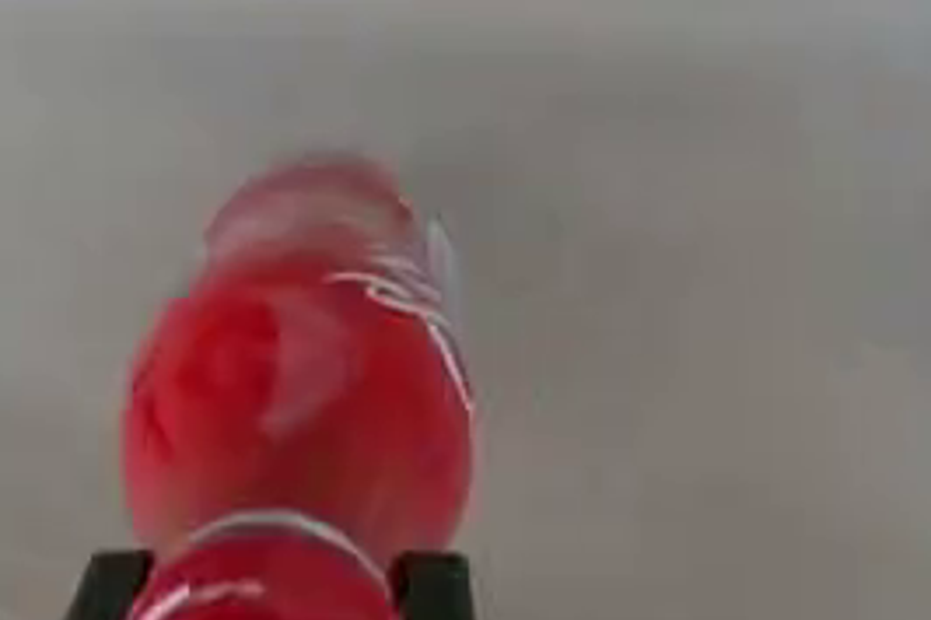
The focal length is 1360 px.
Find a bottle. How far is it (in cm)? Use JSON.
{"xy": [299, 418], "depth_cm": 16.7}
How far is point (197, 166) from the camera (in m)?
0.540
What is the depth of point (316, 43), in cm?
51.5
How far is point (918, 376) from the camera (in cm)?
44.2
